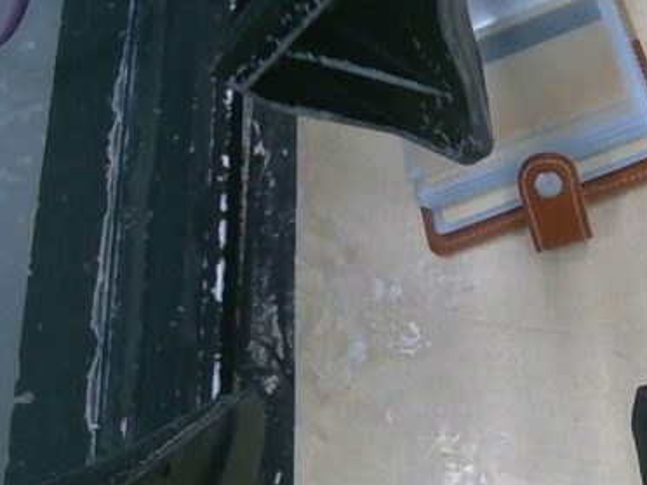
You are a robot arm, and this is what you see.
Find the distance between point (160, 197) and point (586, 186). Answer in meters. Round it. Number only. 0.20
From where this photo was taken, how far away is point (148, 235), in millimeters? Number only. 375
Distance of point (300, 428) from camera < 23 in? Yes.
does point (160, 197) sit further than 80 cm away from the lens No.
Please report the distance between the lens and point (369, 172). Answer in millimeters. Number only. 330
